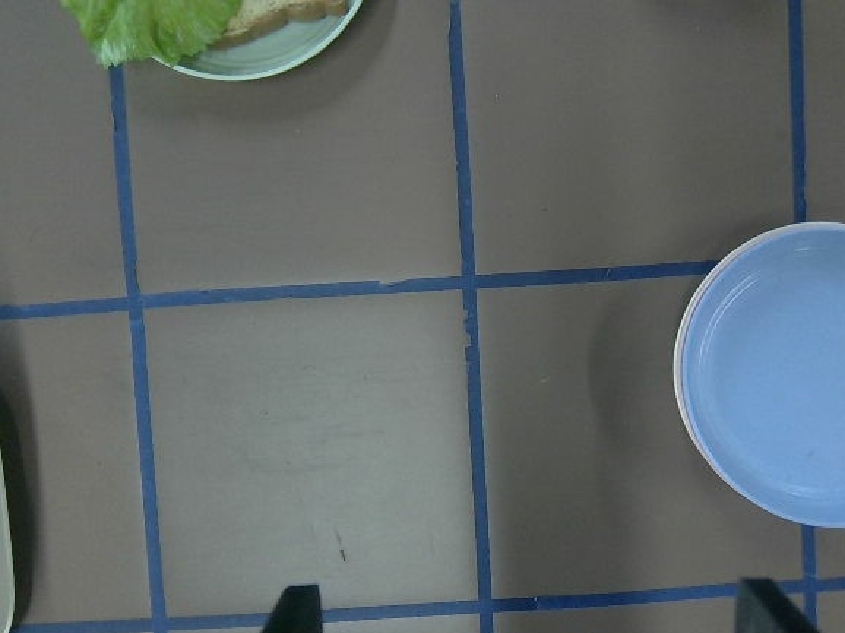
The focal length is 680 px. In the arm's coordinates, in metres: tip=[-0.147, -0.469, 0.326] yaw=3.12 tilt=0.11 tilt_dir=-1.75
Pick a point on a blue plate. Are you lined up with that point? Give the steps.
Blue plate: at (804, 369)
Where the gripper would land: (485, 427)
Gap right in the image ≈ 0.233 m
Gap up in the image ≈ 0.038 m
Image right, in the arm's axes = (cos(yaw), sin(yaw)) = (cos(3.12), sin(3.12)) = (-1.000, 0.022)
Image up, in the arm's axes = (-sin(yaw), cos(yaw)) = (-0.022, -1.000)
Move = gap right · image right + gap up · image up = 0.233 · (-1.000, 0.022) + 0.038 · (-0.022, -1.000) = (-0.234, -0.033) m
Target = tip + move = (-0.147, -0.469) + (-0.234, -0.033) = (-0.381, -0.502) m
Length of the move = √((-0.234)² + (-0.033)²) = 0.236 m
Lined up (within 0.02 m)? 0.236 ≥ 0.02, so no
